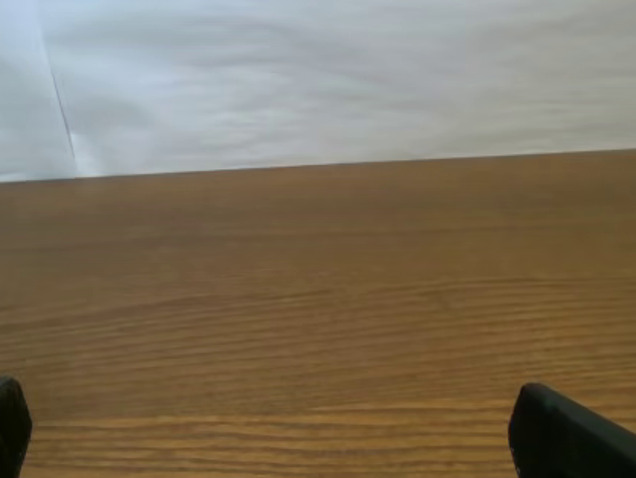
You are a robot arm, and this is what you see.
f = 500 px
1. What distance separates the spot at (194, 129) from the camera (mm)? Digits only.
605
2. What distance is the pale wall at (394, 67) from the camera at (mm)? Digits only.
598
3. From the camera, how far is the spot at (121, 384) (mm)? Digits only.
323
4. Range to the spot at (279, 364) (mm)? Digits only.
344
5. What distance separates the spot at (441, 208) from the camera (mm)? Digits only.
545
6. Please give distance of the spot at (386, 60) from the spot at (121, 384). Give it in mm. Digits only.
456
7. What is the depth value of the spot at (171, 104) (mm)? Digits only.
586
